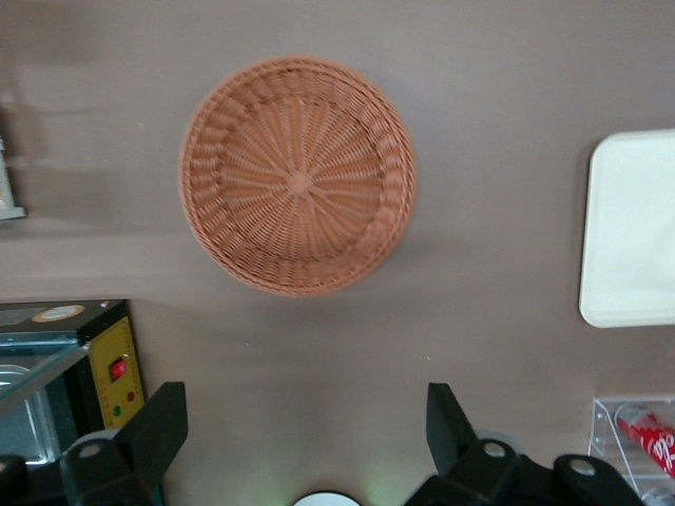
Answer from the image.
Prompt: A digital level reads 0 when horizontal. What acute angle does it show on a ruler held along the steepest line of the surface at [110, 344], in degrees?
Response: 89 degrees

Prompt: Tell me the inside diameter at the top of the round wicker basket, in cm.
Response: 26.9 centimeters

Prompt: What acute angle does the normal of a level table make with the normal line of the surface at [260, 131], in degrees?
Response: 6 degrees

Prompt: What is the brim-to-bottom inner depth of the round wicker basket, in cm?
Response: 4.9 centimeters

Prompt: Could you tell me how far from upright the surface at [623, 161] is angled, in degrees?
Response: 90 degrees

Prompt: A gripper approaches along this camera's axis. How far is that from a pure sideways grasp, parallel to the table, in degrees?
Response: 76 degrees

